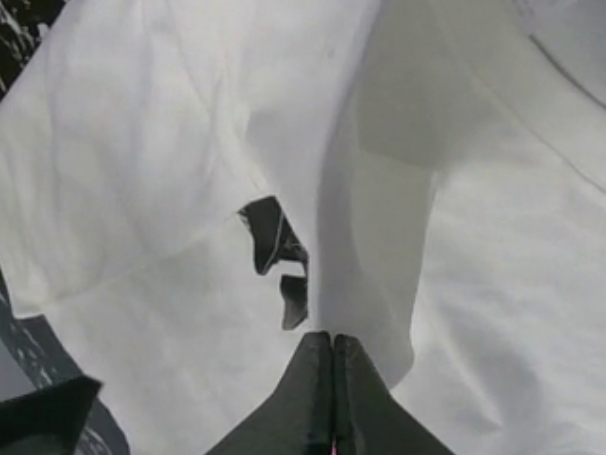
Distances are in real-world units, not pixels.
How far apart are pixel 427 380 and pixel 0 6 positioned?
13.09 inches

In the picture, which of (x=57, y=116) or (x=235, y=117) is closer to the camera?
(x=235, y=117)

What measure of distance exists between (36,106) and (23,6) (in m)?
0.062

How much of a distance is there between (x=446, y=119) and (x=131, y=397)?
484mm

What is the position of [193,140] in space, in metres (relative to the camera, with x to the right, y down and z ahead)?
(-0.052, -0.042, 0.362)

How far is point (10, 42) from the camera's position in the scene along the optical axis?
46.6 cm

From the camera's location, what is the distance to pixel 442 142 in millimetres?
253

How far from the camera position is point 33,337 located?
2.558 feet

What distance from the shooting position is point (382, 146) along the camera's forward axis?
0.252 metres

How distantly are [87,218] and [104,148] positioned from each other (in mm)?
89

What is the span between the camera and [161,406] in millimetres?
606

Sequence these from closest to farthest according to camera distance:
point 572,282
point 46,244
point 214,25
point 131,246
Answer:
1. point 572,282
2. point 214,25
3. point 131,246
4. point 46,244

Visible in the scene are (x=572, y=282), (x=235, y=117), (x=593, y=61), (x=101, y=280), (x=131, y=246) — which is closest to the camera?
(x=593, y=61)

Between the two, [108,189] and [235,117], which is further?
[108,189]

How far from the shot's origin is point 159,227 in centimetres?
44.1

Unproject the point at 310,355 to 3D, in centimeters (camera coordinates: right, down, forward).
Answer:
(0.1, 2.2, 12.7)

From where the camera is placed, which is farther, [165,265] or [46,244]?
[46,244]

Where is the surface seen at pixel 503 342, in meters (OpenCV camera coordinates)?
(0.077, 0.044, 0.279)

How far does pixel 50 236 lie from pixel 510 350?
409mm

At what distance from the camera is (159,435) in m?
0.648

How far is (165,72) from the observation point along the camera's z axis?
34.5cm

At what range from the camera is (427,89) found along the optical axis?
0.247 m

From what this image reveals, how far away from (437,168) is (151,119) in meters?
0.176
